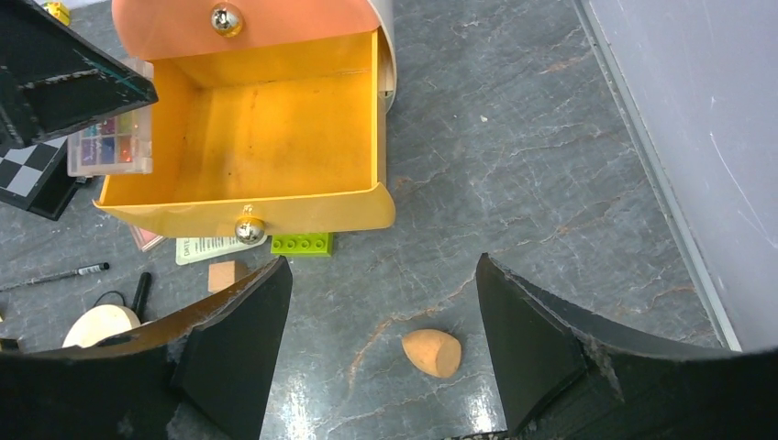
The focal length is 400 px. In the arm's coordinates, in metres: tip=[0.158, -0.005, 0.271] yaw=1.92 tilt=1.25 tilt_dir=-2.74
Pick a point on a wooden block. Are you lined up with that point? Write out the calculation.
Wooden block: pixel (430, 346)
Where the gripper would land if lowered vertically: (427, 328)
Error right in the picture ≈ 0.004 m
Error up in the picture ≈ -0.016 m
Picture right, in the arm's axes = (cos(yaw), sin(yaw)) = (cos(1.92), sin(1.92)) = (-0.342, 0.940)
Picture up, in the arm's axes = (-sin(yaw), cos(yaw)) = (-0.940, -0.342)
Move = error right · picture right + error up · picture up = 0.004 · (-0.342, 0.940) + (-0.016) · (-0.940, -0.342) = (0.014, 0.009) m
Target = tip + move = (0.158, -0.005) + (0.014, 0.009) = (0.172, 0.004) m
Length of the move = √(0.014² + 0.009²) = 0.017 m
Lined up (within 0.02 m)? 0.017 < 0.02, so yes
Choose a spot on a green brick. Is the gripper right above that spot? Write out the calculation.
Green brick: pixel (312, 245)
Where the gripper would land if lowered vertically: (427, 328)
Error right in the picture ≈ -0.120 m
Error up in the picture ≈ 0.088 m
Picture right, in the arm's axes = (cos(yaw), sin(yaw)) = (cos(1.92), sin(1.92)) = (-0.342, 0.940)
Picture up, in the arm's axes = (-sin(yaw), cos(yaw)) = (-0.940, -0.342)
Move = error right · picture right + error up · picture up = -0.120 · (-0.342, 0.940) + 0.088 · (-0.940, -0.342) = (-0.042, -0.143) m
Target = tip + move = (0.158, -0.005) + (-0.042, -0.143) = (0.116, -0.148) m
Length of the move = √((-0.042)² + (-0.143)²) = 0.149 m
Lined up (within 0.02 m)? 0.149 ≥ 0.02, so no
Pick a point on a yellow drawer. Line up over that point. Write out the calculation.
Yellow drawer: pixel (268, 114)
Where the gripper would land if lowered vertically: (427, 328)
Error right in the picture ≈ -0.145 m
Error up in the picture ≈ 0.201 m
Picture right, in the arm's axes = (cos(yaw), sin(yaw)) = (cos(1.92), sin(1.92)) = (-0.342, 0.940)
Picture up, in the arm's axes = (-sin(yaw), cos(yaw)) = (-0.940, -0.342)
Move = error right · picture right + error up · picture up = -0.145 · (-0.342, 0.940) + 0.201 · (-0.940, -0.342) = (-0.139, -0.205) m
Target = tip + move = (0.158, -0.005) + (-0.139, -0.205) = (0.019, -0.210) m
Length of the move = √((-0.139)² + (-0.205)²) = 0.248 m
Already lined up (within 0.02 m)? 0.248 ≥ 0.02, so no
